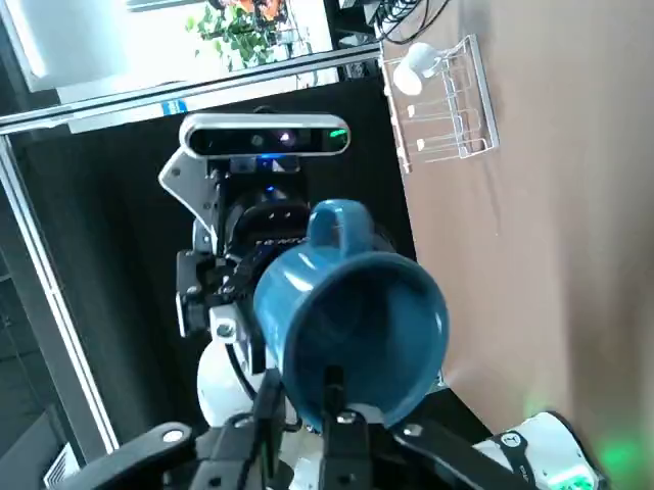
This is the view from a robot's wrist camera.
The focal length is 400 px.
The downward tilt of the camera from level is 9°.
